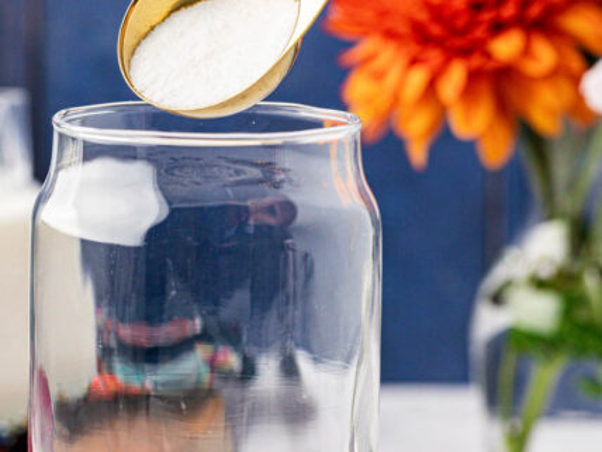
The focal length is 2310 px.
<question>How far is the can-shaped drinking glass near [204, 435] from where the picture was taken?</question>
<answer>The z-distance from the camera to the can-shaped drinking glass near [204, 435] is 47.0 cm.</answer>
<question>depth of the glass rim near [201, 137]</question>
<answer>Relative to the camera, the glass rim near [201, 137] sits at a depth of 46.0 cm.</answer>
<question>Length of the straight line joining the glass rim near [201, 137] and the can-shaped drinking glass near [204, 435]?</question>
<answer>distance from the glass rim near [201, 137] to the can-shaped drinking glass near [204, 435] is roughly 6.1 cm</answer>
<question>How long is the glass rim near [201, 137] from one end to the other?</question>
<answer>In the real world, the longest dimension of the glass rim near [201, 137] is about 6.3 cm.</answer>
